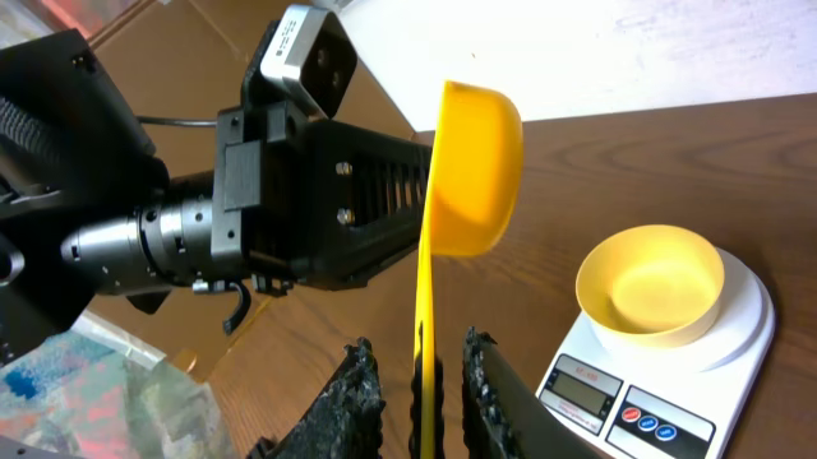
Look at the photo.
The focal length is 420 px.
sideways alignment to the bright yellow scoop at (475, 174):
Right by 0.020 m
fingertips → the scale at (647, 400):
0.350 m
range to the bright yellow scoop at (475, 174):
0.121 m
